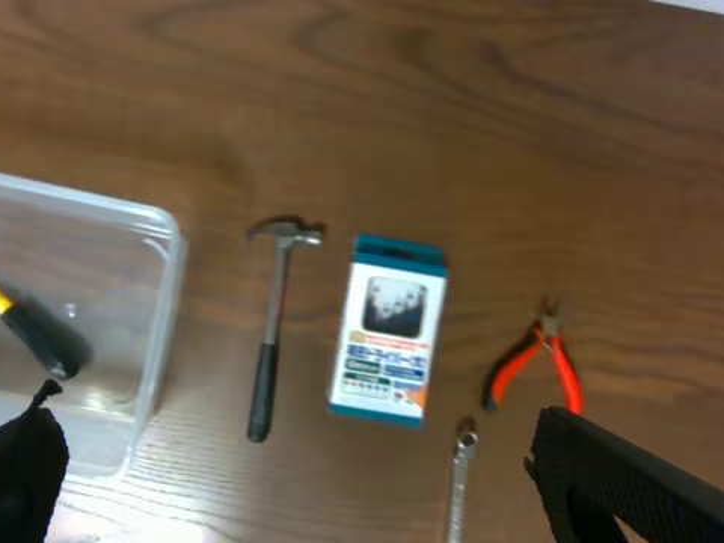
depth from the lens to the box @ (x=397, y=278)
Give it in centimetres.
39.8 centimetres
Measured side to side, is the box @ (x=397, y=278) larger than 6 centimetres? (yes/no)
yes
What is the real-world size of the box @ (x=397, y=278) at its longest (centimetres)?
14.9 centimetres
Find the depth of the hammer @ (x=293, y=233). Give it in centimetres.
40.4 centimetres
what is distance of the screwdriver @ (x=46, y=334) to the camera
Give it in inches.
15.7 inches
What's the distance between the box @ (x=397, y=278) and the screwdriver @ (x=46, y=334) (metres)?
0.290 metres
